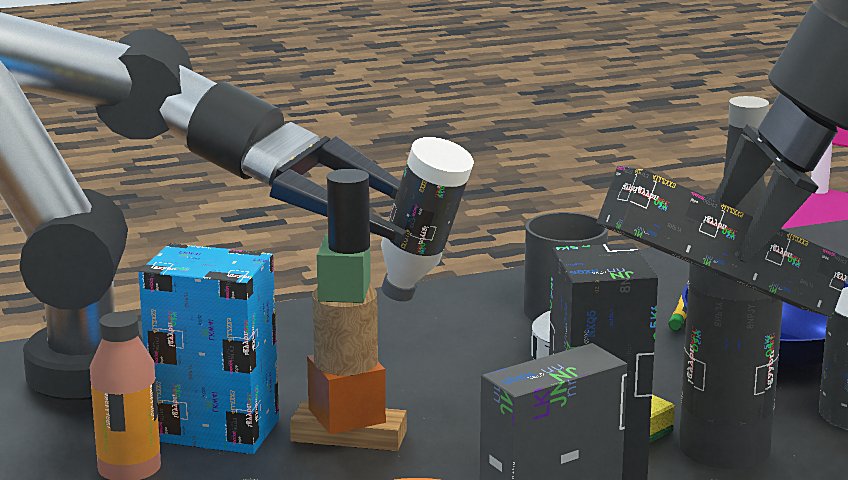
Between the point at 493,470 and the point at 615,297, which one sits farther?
the point at 615,297

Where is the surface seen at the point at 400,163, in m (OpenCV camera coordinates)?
(-0.058, -0.189, 4.271)

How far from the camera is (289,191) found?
1.502m

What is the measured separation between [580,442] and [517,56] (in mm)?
4063

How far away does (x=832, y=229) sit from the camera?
1.910 metres

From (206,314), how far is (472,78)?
3619 mm

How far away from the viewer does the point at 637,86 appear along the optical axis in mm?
4886

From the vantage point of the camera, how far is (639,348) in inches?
50.56

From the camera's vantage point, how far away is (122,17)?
5620 mm

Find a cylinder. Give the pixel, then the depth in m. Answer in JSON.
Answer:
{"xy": [345, 335], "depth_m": 1.398}

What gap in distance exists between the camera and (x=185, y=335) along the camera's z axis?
1.408 metres

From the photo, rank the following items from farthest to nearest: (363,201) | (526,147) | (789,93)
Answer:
1. (526,147)
2. (363,201)
3. (789,93)

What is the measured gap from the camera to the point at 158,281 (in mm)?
1396

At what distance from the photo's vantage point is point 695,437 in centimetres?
141.5

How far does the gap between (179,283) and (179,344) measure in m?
0.055

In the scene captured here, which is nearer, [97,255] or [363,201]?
[363,201]

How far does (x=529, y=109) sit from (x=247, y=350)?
334.4cm

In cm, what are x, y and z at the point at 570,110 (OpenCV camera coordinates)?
(39.7, -35.1, 467.6)
